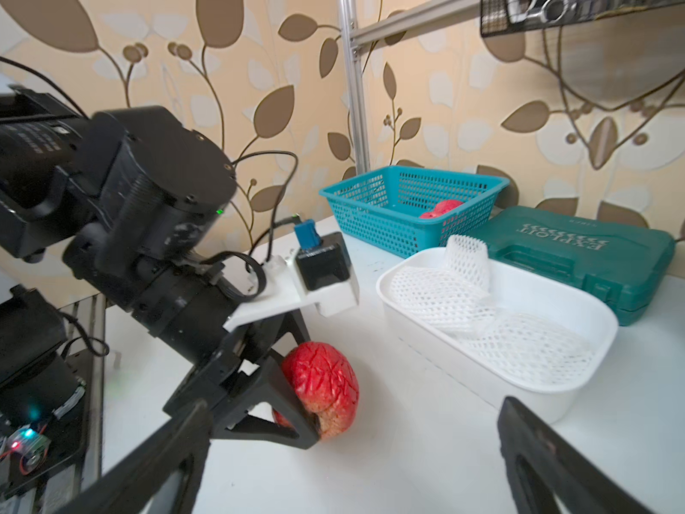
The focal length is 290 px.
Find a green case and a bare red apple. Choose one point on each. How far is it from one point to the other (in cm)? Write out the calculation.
Green case: at (609, 259), depth ~ 38.6 cm
Bare red apple: at (318, 372), depth ~ 21.8 cm
Difference across the image ~ 38.0 cm
Depth difference = 38.6 - 21.8 = 16.8 cm
Total distance = sqrt(difference across the image**2 + depth difference**2) = sqrt(38.0**2 + 16.8**2) = 41.5 cm
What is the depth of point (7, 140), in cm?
15.6
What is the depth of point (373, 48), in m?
0.759
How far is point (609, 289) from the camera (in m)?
0.353
